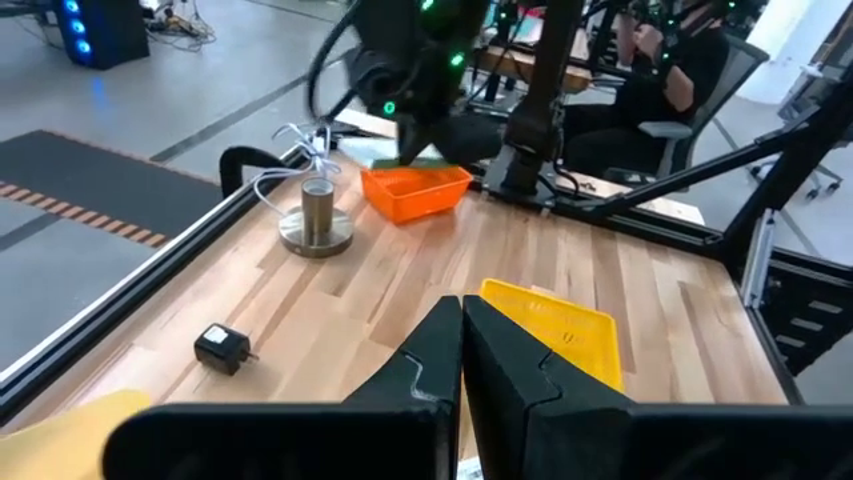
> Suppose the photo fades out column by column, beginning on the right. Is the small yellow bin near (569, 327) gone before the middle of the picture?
yes
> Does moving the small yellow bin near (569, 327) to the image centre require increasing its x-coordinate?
no
